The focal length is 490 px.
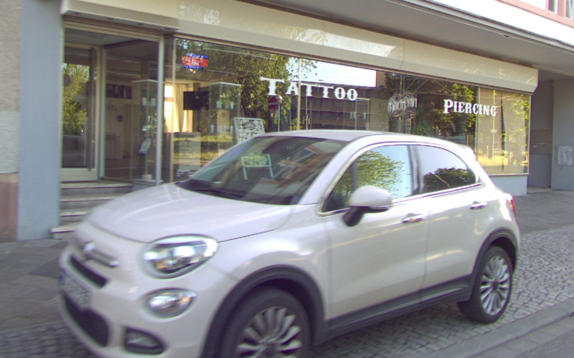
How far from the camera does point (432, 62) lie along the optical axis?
11.1 m

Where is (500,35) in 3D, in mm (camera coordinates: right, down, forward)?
(4505, -2976, 10996)

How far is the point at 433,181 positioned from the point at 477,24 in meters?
6.65

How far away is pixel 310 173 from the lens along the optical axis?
331 cm

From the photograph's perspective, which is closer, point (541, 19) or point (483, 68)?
point (483, 68)

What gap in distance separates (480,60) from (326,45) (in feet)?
17.0

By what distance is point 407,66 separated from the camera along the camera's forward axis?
35.0 feet

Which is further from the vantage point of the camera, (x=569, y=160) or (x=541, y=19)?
(x=569, y=160)

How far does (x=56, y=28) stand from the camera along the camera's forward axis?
19.3 feet

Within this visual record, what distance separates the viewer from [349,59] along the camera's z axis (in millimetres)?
9591

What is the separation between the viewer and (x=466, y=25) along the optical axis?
33.6 ft

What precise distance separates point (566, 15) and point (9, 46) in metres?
15.9

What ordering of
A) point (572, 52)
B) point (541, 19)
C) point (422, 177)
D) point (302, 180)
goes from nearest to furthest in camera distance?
point (302, 180), point (422, 177), point (572, 52), point (541, 19)

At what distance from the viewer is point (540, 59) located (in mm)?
14391

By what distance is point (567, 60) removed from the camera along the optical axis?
14532 millimetres

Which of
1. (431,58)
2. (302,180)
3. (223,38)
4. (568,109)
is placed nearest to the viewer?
(302,180)

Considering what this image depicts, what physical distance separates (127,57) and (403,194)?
1151cm

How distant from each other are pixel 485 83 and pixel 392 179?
10053 millimetres

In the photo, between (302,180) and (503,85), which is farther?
(503,85)

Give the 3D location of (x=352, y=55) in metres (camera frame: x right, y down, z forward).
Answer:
(1.25, -2.29, 9.52)

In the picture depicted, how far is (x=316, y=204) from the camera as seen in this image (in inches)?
185

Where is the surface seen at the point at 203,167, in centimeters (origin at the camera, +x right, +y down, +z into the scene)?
(-73, -10, 423)

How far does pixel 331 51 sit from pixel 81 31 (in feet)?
14.6
